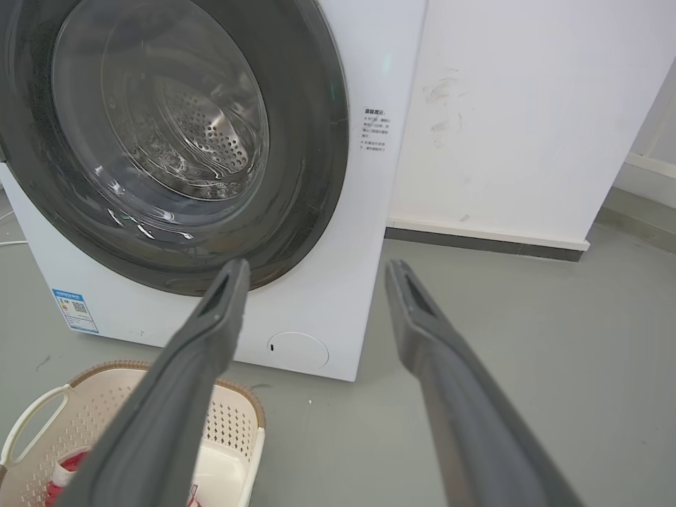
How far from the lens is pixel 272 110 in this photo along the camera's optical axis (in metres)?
0.376

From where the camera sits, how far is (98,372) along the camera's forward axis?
1.604 ft

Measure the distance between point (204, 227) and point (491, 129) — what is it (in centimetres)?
80.1

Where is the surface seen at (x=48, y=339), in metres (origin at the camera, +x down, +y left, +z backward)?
(0.187, 0.625, -0.698)

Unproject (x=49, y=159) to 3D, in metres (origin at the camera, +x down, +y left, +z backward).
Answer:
(-0.132, 0.403, -0.449)

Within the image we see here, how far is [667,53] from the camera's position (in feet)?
2.670

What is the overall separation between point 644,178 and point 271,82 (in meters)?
1.627

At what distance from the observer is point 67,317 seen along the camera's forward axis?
0.662 meters

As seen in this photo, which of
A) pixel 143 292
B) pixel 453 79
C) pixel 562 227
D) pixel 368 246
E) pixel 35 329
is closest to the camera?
pixel 368 246

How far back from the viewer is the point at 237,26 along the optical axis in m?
0.334

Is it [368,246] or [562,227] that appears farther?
[562,227]

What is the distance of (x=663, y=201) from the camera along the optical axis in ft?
4.577

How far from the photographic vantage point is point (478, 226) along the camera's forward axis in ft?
3.612

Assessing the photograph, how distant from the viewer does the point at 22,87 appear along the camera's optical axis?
40.0 cm

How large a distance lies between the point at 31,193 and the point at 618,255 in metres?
1.545

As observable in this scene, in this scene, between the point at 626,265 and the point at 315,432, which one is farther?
the point at 626,265

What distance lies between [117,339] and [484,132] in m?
1.015

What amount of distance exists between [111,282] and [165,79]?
36.4 cm

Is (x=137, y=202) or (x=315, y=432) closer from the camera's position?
(x=137, y=202)

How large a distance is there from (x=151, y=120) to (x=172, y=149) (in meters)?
0.048

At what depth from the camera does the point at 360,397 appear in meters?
0.676

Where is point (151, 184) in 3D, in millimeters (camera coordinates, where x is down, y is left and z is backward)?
(-112, 302, -538)

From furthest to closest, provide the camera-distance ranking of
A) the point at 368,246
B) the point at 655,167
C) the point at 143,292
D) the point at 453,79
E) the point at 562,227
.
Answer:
the point at 655,167
the point at 562,227
the point at 453,79
the point at 143,292
the point at 368,246
